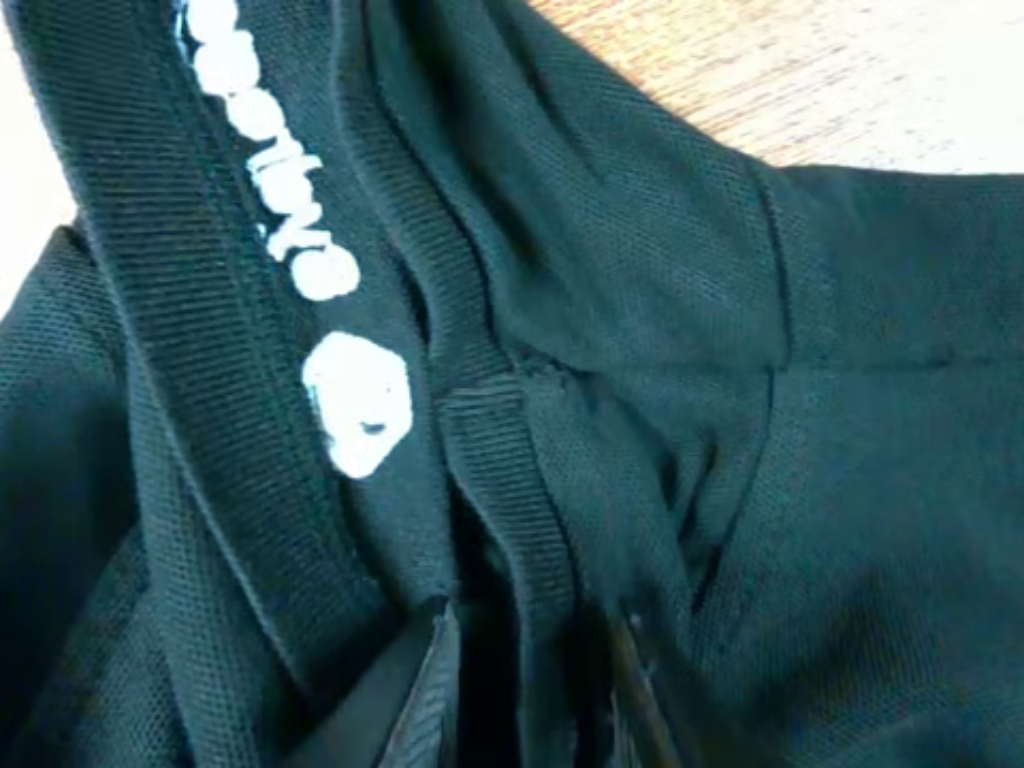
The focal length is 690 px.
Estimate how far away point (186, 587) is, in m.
0.087
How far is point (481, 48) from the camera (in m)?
0.102
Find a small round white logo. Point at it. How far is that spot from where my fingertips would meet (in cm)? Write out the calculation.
Where the fingertips would meet: at (534, 630), depth ≈ 9.5 cm
Small round white logo: at (359, 406), depth ≈ 9.8 cm
Ahead = object depth - fingertip depth = 9.8 - 9.5 = 0.3 cm
Right of the fingertips ≈ -2.5 cm
Down from the fingertips ≈ -3.1 cm
Total distance = √(ahead² + right² + down²) = √(0.3² + (-2.5)² + (-3.1)²) = 4.0 cm
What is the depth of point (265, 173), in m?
0.098
